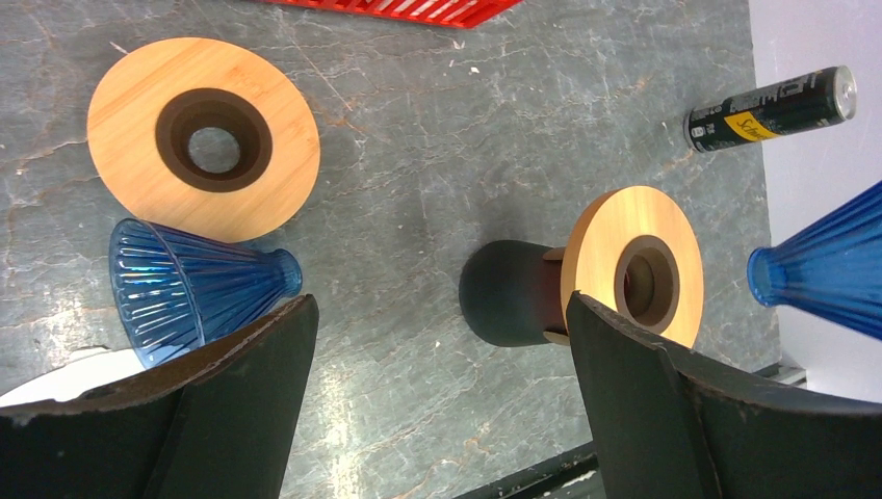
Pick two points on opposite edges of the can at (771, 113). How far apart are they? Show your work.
Real size ≈ 5.4 cm
Edges: (763, 87), (778, 136)
Size in pixels = √((778 - 763)² + (136 - 87)²) = 51 px
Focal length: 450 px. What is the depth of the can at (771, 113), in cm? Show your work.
Depth = focal length × real size / size in pixels = 450 × 5.4 / 51 = 47.6 cm
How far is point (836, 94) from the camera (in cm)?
42.0
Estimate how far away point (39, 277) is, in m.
0.24
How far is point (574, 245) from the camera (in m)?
0.24
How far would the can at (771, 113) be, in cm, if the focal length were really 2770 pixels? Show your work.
Depth = focal length × real size / size in pixels = 2770 × 5.4 / 51 = 293.3 cm
